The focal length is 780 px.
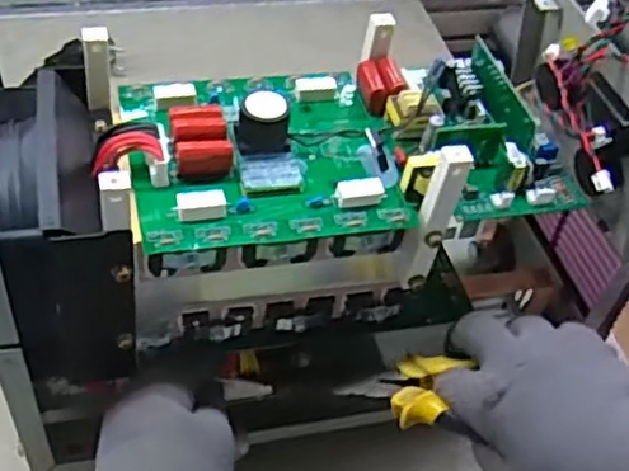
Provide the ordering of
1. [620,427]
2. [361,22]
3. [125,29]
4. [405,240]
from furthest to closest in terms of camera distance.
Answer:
[361,22] → [125,29] → [405,240] → [620,427]

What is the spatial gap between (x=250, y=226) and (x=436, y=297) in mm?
152

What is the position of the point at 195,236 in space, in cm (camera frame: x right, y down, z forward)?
(-5.7, 0.1, 36.6)

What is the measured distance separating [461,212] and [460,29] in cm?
52.9

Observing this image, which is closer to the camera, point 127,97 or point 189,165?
point 189,165

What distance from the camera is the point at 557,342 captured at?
0.422 metres

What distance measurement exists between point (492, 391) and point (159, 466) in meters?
0.170

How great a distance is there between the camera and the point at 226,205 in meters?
0.372

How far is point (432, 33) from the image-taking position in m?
0.844

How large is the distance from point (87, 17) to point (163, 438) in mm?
552

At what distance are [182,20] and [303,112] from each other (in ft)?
1.418

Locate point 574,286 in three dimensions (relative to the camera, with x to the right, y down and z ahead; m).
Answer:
(0.168, 0.033, 0.516)

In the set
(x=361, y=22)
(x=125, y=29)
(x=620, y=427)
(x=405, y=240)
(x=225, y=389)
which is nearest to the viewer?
(x=620, y=427)

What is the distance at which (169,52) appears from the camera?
0.778 metres

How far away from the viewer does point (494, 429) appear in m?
0.395

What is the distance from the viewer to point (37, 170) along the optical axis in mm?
360

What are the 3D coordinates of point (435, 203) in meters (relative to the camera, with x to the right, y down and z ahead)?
(0.059, -0.015, 0.389)

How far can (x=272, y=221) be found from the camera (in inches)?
14.86

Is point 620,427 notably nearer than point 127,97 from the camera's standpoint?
Yes

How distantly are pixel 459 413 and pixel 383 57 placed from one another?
0.661 ft

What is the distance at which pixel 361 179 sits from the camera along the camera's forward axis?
0.390 metres

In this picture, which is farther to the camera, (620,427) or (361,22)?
(361,22)

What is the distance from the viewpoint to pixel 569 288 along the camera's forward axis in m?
0.520
